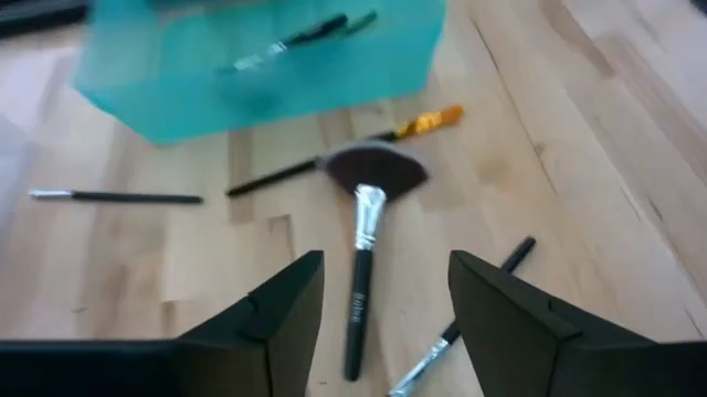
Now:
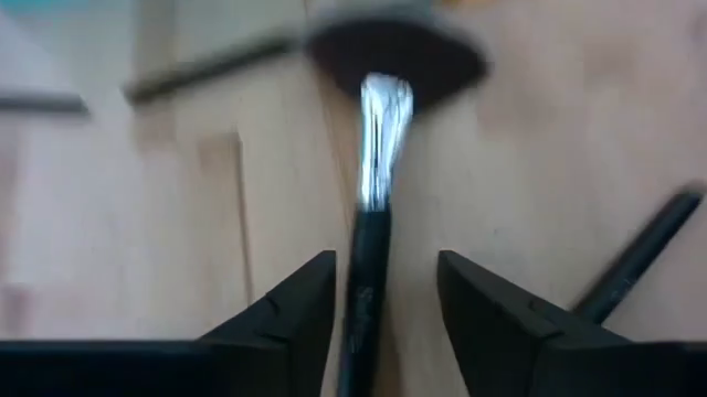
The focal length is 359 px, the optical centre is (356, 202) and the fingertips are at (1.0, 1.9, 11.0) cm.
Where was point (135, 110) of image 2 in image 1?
[230, 203]
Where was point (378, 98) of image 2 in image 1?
[366, 196]
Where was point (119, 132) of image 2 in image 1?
[222, 215]
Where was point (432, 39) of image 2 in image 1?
[396, 158]
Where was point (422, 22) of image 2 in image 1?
[391, 148]
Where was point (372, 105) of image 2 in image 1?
[363, 199]
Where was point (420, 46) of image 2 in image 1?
[389, 165]
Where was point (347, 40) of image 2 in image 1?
[348, 161]
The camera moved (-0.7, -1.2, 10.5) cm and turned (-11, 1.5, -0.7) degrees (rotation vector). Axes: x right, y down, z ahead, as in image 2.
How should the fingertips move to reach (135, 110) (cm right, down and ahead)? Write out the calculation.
Same point in image 1: (230, 203)
Lens distortion: small
Corrected for the turn = (230, 203) rotated by (11, -1.5, 0.7) degrees = (217, 131)
Parallax in x = 217 - 135 = 82 px
Pixels from centre = 217 - 356 = -139 px
Depth = (focal length * move right - pixels from centre * move ahead) / parallax = (359 * (-0.7) - (-139) * 10.5) / 82 = (-251.3 - (-1459.5)) / 82 = 1208.2 / 82 = 14.7 cm
Right of the camera = (x - centre x) * depth / focal length = (135 - 356) * 14.7 / 359 = -9.0 cm
Down from the camera = (y - centre y) * depth / focal length = (110 - 202) * 14.7 / 359 = -3.8 cm
Offset = (right, down, depth) - fingertips = (-9.0, -3.8, 14.7) - (1.0, 1.9, 11.0) = (-10.0, -5.7, 3.7) cm
Between the fingers? no
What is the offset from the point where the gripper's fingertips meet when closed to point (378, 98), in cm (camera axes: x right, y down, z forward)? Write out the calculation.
Same point in image 1: (366, 196)
Lens distortion: small
Corrected for the turn = (366, 196) rotated by (11, -1.5, 0.7) degrees = (357, 126)
Parallax in y = 126 - 98 = 28 px
Pixels from centre = 126 - 202 = -76 px
Depth = (focal length * move down - pixels from centre * move ahead) / parallax = (359 * (-1.2) - (-76) * 10.5) / 28 = (-430.8 - (-798)) / 28 = 367.2 / 28 = 13.1 cm
Right of the camera = (x - centre x) * depth / focal length = (378 - 356) * 13.1 / 359 = 0.8 cm
Down from the camera = (y - centre y) * depth / focal length = (98 - 202) * 13.1 / 359 = -3.8 cm
Offset = (right, down, depth) - fingertips = (0.8, -3.8, 13.1) - (1.0, 1.9, 11.0) = (-0.2, -5.7, 2.1) cm
Between the fingers? no
